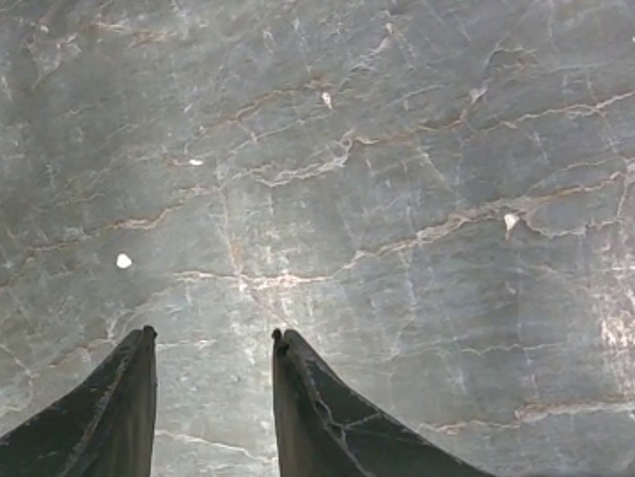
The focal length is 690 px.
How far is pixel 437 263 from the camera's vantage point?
0.255 m

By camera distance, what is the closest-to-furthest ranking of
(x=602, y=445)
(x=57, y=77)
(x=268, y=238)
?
1. (x=602, y=445)
2. (x=268, y=238)
3. (x=57, y=77)

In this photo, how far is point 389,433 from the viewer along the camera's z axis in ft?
0.304

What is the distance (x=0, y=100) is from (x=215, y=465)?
0.640 ft

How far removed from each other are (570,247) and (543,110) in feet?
0.151

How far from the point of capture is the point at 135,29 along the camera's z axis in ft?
0.947

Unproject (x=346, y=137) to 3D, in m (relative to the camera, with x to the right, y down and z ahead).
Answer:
(0.010, -0.037, 0.263)

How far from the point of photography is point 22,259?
0.312 metres

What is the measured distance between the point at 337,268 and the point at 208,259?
0.055 meters

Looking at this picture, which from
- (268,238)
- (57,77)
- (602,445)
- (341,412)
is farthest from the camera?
(57,77)

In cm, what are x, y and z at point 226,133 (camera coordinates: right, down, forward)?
(-3.7, -4.2, 27.8)

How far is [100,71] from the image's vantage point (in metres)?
0.295

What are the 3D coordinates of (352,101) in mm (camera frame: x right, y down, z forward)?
(12, -50, 262)

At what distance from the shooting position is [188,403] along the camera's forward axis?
0.288 m

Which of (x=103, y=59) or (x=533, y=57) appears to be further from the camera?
(x=103, y=59)

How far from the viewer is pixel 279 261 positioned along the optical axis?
10.75 inches

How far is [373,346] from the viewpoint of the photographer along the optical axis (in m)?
0.263

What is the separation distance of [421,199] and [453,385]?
6.8cm

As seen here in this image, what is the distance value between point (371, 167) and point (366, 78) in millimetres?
32

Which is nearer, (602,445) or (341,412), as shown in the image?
(341,412)

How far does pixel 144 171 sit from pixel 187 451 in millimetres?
122

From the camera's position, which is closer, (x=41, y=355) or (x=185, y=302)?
(x=185, y=302)

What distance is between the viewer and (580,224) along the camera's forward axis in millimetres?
241
